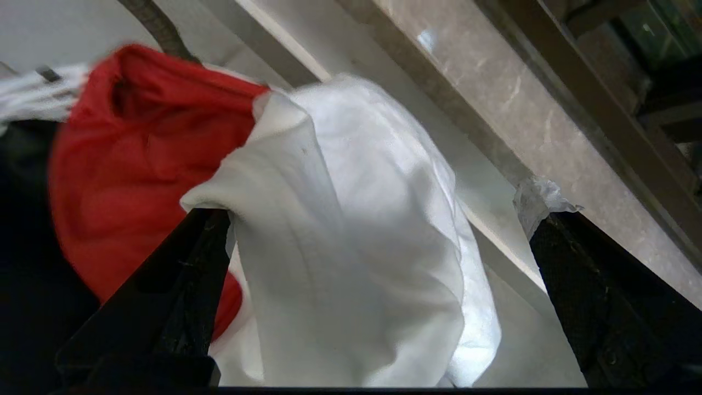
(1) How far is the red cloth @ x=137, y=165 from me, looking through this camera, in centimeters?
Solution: 18.6cm.
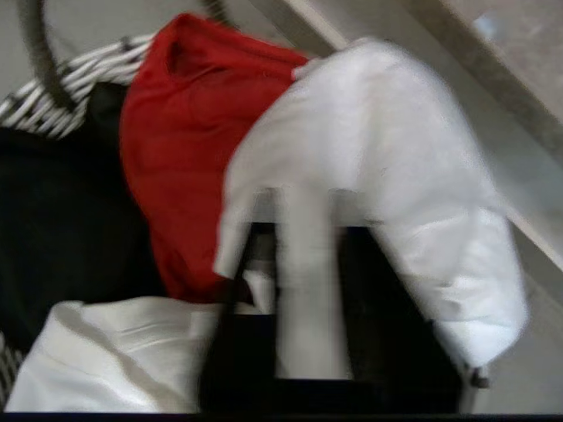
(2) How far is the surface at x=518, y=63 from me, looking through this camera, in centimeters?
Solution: 34.1cm.
